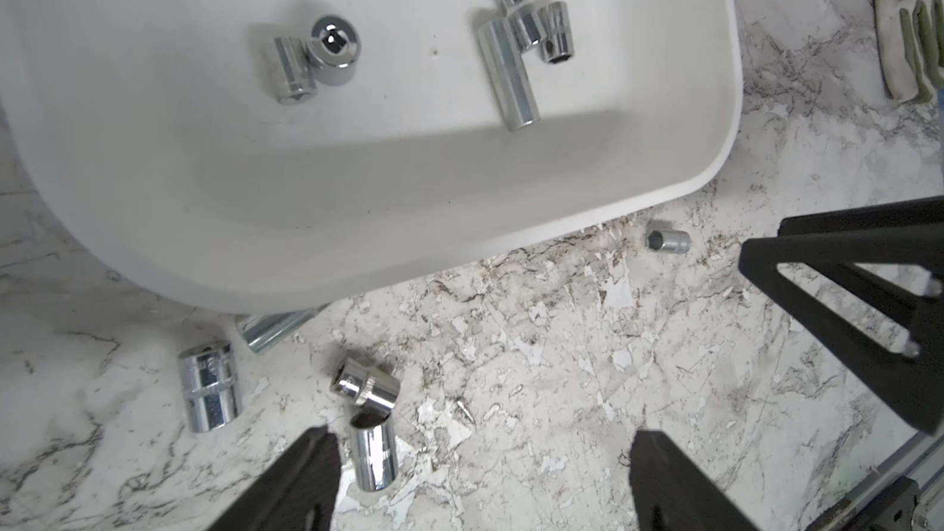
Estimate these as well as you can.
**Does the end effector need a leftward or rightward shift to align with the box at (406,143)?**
That's left.

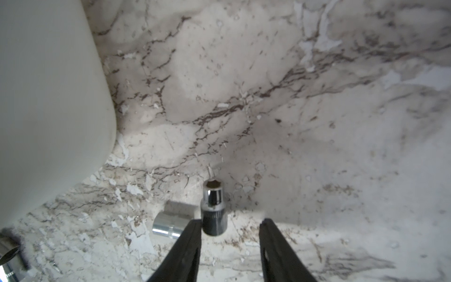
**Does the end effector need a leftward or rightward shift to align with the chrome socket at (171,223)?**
That's left.

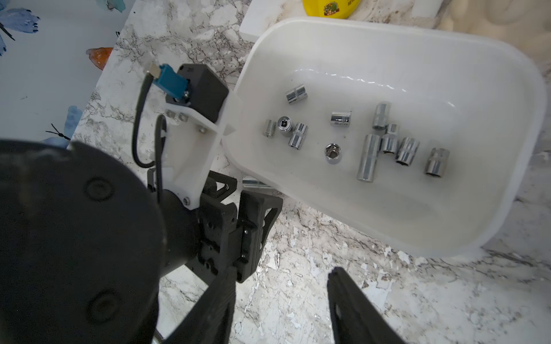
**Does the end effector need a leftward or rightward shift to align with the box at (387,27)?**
That's right.

